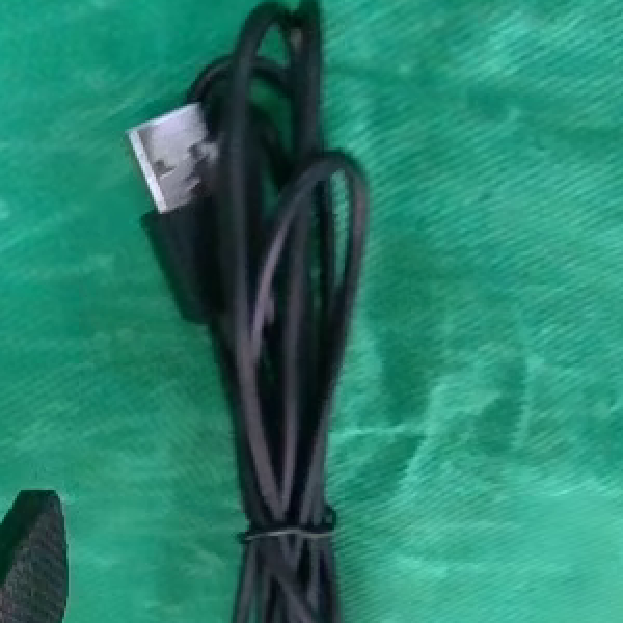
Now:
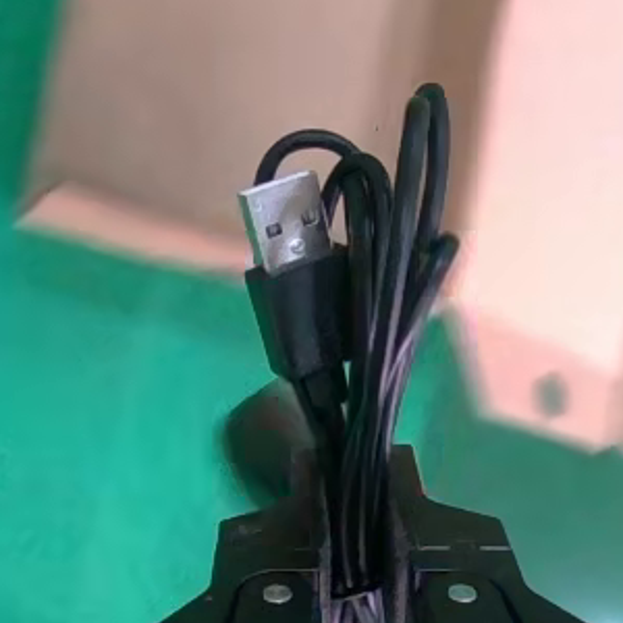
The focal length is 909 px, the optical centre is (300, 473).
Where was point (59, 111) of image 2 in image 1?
out of view
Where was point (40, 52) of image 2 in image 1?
out of view
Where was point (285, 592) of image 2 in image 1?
on the gripper
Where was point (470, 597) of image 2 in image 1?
on the gripper
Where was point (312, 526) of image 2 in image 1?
on the gripper
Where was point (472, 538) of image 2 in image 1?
on the gripper
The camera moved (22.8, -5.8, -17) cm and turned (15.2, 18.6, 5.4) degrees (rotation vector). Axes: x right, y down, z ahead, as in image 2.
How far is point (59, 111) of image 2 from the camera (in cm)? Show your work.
Same point in image 1: out of view, so can't triangulate
Depth by eye ~ 37.3 cm
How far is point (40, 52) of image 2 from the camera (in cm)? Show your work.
Same point in image 1: out of view, so can't triangulate
Depth by eye ~ 36.8 cm
